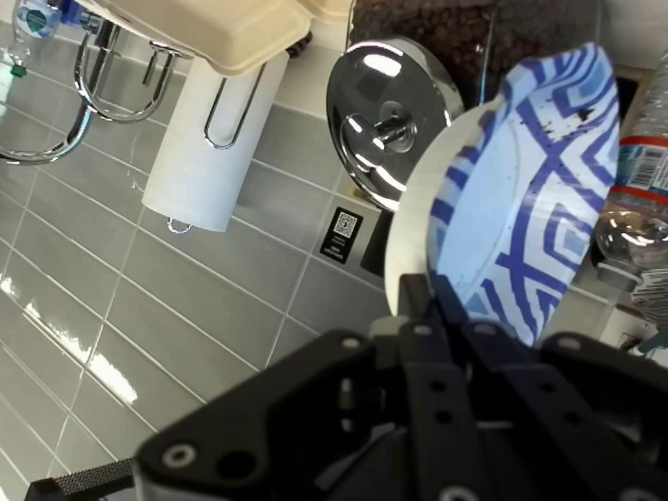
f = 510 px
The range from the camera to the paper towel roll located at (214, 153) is 28.9 in.
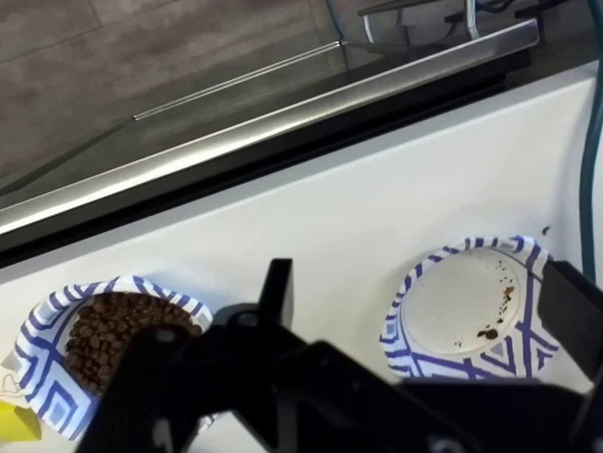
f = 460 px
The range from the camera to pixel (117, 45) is 43.1 in.
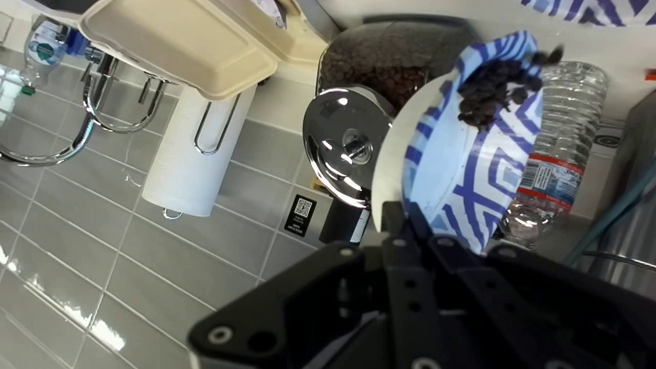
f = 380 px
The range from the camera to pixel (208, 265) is 31.2 in.
